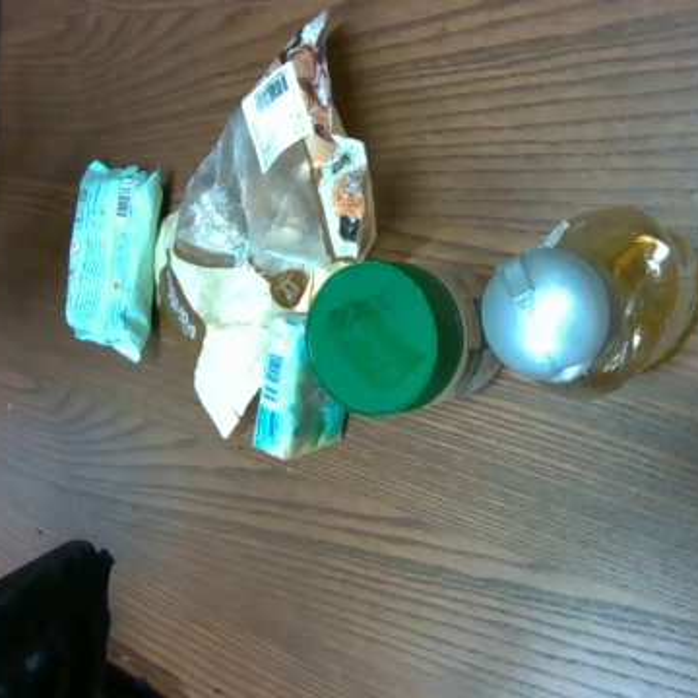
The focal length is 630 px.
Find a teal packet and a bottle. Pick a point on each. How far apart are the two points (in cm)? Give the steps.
Teal packet: at (107, 311), depth ≈ 42.9 cm
Bottle: at (400, 357), depth ≈ 25.7 cm
Gap in the image plane ≈ 21.3 cm
Depth gap = 42.9 − 25.7 = 17.2 cm
Total distance = √(gap in the image plane² + depth gap²) = √(21.3² + 17.2²) = 27.4 cm
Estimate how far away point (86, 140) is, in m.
0.47
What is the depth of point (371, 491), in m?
0.37
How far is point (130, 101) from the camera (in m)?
0.44
